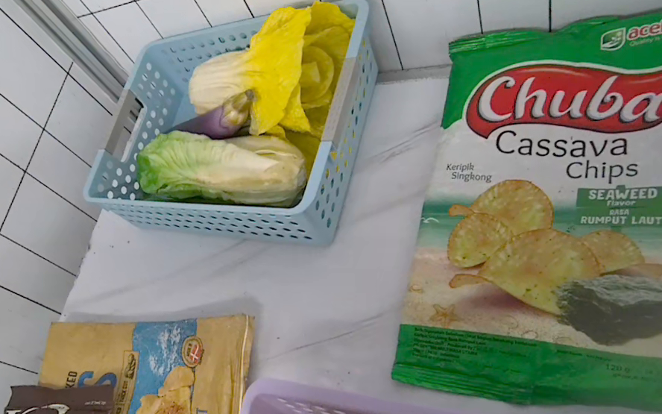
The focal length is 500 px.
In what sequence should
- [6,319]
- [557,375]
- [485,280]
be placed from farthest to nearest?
[6,319]
[485,280]
[557,375]

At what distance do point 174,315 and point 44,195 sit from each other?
10.11 inches

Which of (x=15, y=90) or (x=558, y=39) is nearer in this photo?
(x=558, y=39)

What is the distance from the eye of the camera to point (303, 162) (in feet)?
1.571

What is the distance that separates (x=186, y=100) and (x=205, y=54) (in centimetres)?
7.4

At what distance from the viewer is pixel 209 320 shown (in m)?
0.462

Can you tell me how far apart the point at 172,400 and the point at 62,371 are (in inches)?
6.25

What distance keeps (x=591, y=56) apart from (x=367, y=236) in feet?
0.698

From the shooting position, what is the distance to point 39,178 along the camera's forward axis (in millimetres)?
592

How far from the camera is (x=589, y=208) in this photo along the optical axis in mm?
420

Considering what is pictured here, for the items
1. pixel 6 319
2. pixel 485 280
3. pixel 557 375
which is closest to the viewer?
pixel 557 375

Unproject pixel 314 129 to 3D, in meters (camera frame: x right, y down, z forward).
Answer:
(-0.021, -0.069, 0.511)

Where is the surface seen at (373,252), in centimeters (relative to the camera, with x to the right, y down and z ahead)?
(3.3, 4.0, 47.1)

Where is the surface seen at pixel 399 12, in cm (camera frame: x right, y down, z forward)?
(5.6, -16.8, 51.9)

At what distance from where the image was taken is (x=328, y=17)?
1.629 ft

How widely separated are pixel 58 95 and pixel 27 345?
0.313 m

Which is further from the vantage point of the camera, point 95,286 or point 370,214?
point 95,286

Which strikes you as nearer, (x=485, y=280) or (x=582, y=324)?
(x=582, y=324)

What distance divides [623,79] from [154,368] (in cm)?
46.0

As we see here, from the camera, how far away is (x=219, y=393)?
0.430 m

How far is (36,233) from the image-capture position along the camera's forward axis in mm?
588

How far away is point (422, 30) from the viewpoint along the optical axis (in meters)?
0.532

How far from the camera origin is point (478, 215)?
44.3 centimetres
